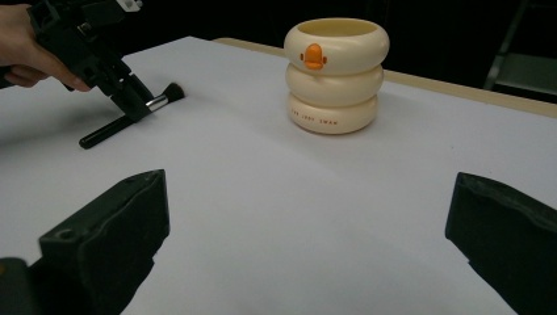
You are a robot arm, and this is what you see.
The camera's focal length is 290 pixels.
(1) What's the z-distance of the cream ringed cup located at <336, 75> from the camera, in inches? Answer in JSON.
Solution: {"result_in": 10.3}
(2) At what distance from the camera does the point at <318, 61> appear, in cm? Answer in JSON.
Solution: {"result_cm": 25.2}
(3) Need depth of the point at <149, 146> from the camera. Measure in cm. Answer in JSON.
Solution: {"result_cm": 30.8}
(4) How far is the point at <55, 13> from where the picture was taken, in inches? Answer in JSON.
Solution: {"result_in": 10.4}
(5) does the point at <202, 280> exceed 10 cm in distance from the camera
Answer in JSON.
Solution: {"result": true}
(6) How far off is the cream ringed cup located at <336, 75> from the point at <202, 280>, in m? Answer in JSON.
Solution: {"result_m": 0.201}
